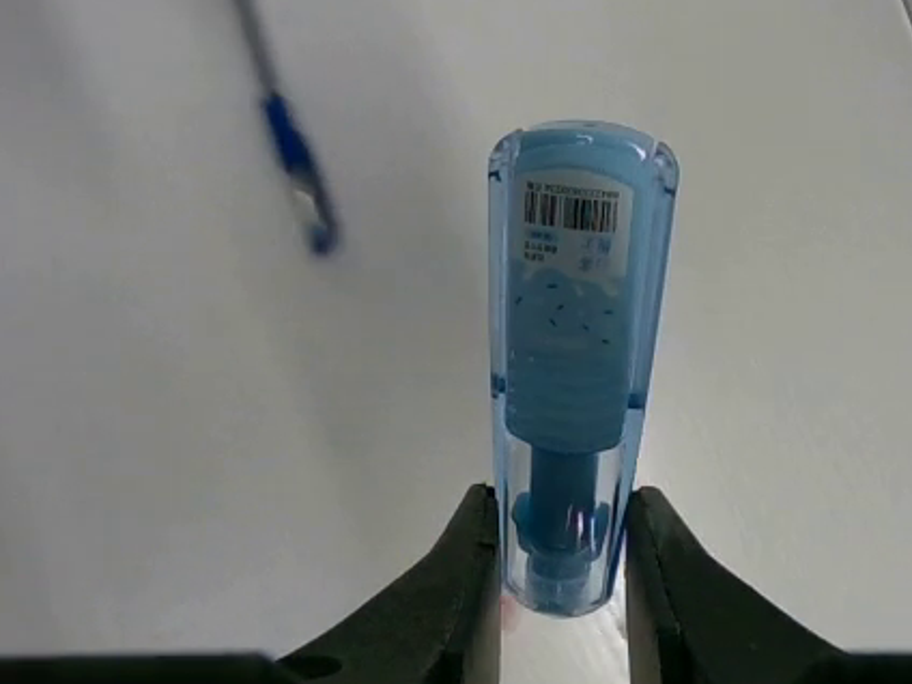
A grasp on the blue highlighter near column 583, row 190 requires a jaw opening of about 2.4 cm.
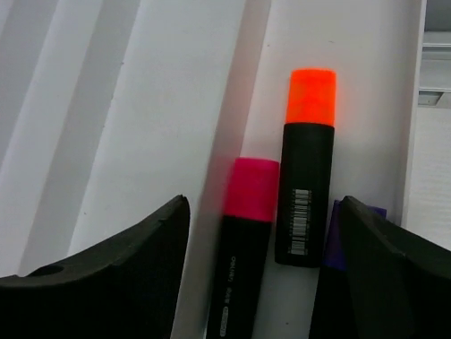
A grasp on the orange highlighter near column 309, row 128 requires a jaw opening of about 2.5 cm.
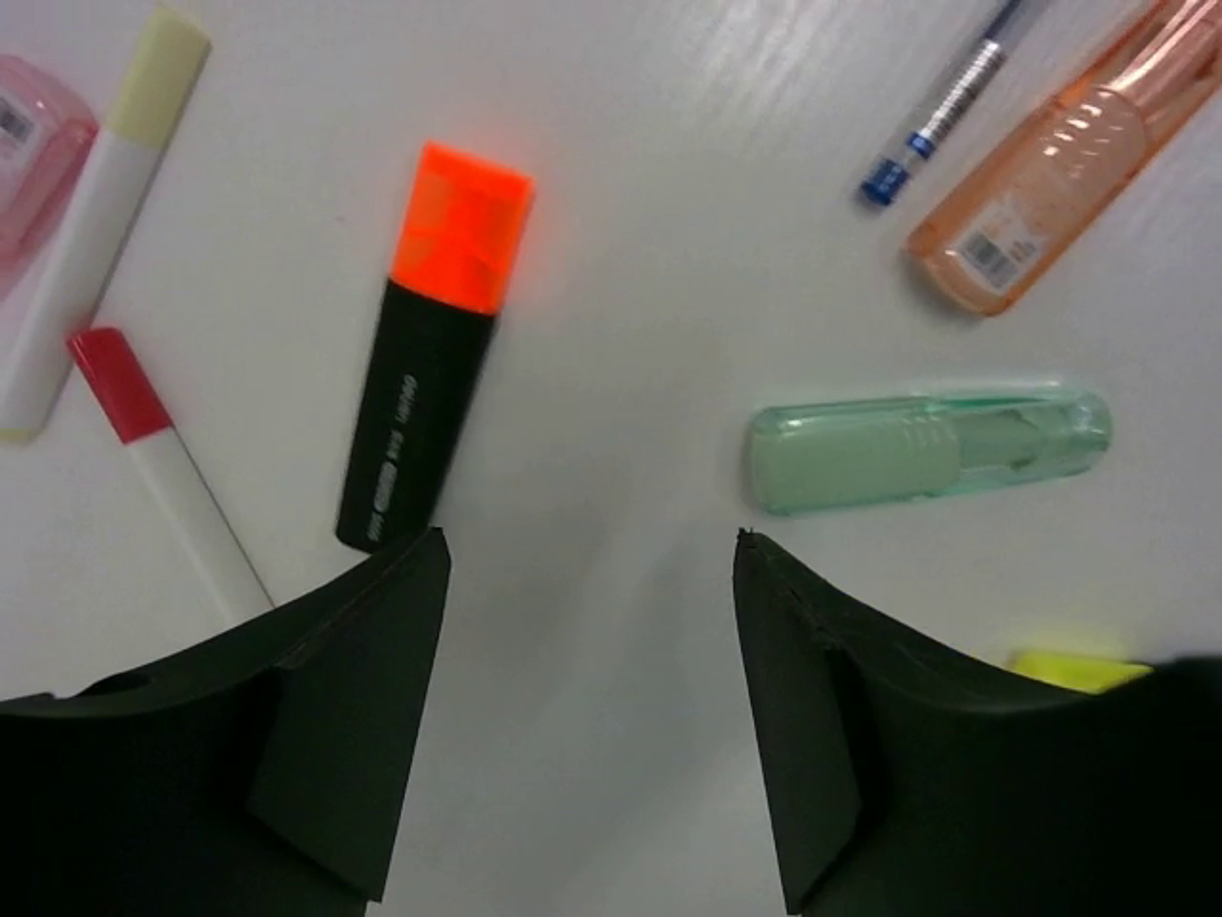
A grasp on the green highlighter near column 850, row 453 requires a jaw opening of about 2.4 cm.
